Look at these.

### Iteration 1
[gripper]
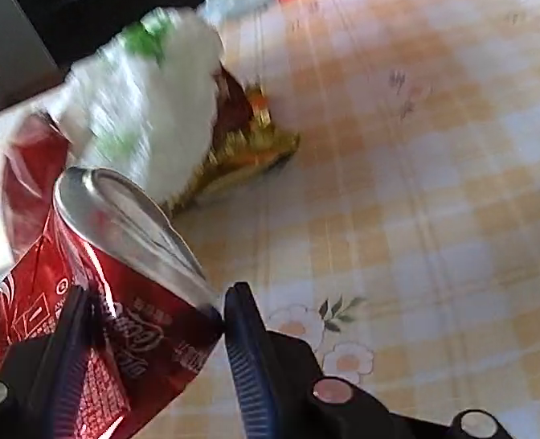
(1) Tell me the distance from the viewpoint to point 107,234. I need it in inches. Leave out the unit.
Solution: 4

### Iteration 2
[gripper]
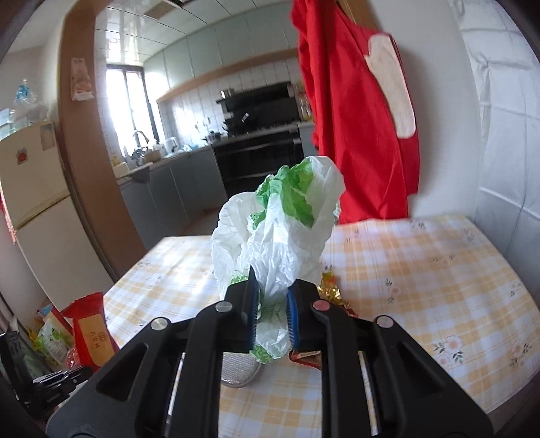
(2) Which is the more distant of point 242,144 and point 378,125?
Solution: point 242,144
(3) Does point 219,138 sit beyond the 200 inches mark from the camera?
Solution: no
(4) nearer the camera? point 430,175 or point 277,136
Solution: point 430,175
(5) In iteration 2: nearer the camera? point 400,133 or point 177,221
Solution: point 400,133

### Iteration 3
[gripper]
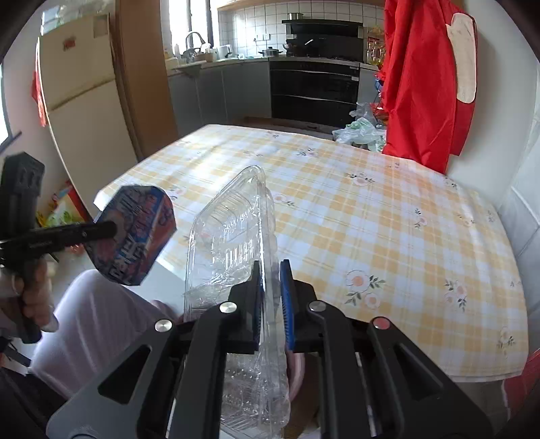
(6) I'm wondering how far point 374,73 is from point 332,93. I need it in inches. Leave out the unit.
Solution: 19
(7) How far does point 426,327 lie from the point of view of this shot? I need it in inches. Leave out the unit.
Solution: 8
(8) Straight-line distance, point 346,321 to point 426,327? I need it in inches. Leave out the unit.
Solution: 11
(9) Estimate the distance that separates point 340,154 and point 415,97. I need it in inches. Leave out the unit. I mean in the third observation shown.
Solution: 12
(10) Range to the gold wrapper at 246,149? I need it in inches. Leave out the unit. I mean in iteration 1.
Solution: 15
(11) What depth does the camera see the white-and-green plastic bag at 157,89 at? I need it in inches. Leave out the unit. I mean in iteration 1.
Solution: 9
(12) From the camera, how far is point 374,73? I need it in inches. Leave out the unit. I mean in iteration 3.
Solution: 52
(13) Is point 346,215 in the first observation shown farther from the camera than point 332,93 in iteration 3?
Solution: no
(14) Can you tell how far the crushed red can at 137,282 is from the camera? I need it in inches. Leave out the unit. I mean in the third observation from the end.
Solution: 4
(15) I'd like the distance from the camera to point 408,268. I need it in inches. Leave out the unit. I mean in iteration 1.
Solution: 11
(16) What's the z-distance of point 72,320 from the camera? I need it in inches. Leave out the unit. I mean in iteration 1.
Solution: 4
